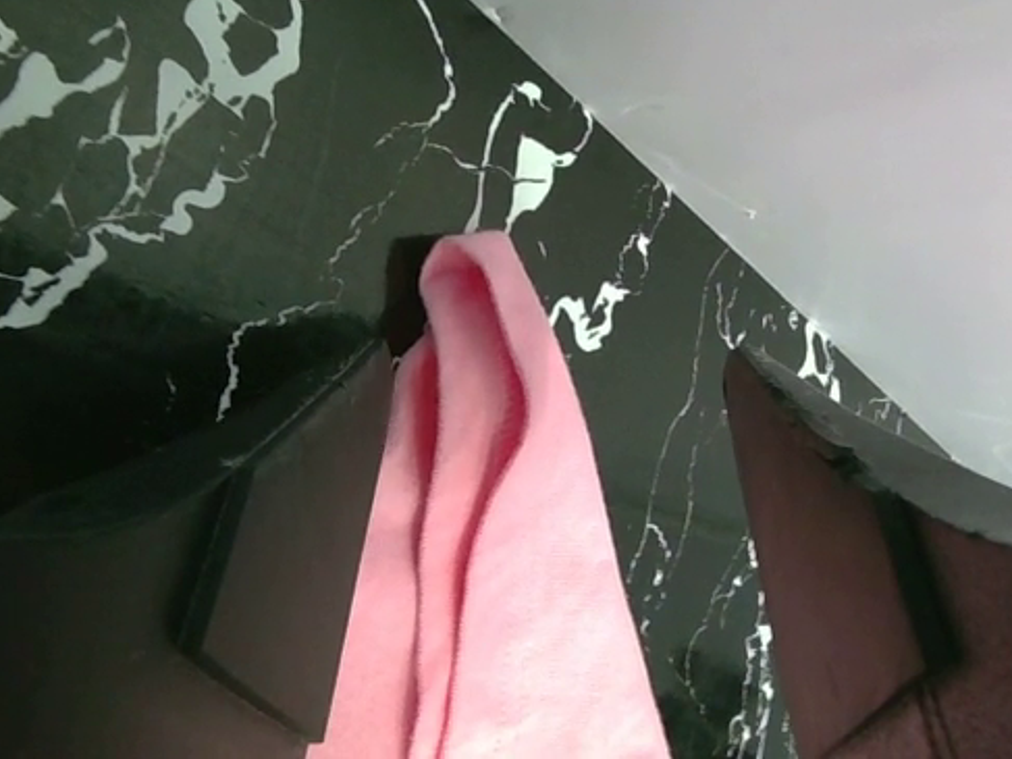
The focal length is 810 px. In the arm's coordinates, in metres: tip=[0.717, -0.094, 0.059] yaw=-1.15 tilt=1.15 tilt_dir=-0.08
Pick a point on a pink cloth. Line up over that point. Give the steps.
Pink cloth: at (493, 645)
Going straight down, the gripper lands at: (461, 365)
Error right in the picture ≈ 0.011 m
Error up in the picture ≈ -0.061 m
Picture right, in the arm's axes = (cos(yaw), sin(yaw)) = (cos(-1.15), sin(-1.15)) = (0.408, -0.913)
Picture up, in the arm's axes = (-sin(yaw), cos(yaw)) = (0.913, 0.408)
Move = error right · picture right + error up · picture up = 0.011 · (0.408, -0.913) + (-0.061) · (0.913, 0.408) = (-0.051, -0.035) m
Goal = tip + move = (0.717, -0.094) + (-0.051, -0.035) = (0.666, -0.129) m
Length of the move = √((-0.051)² + (-0.035)²) = 0.062 m
Already lined up (within 0.02 m)? 0.062 ≥ 0.02, so no
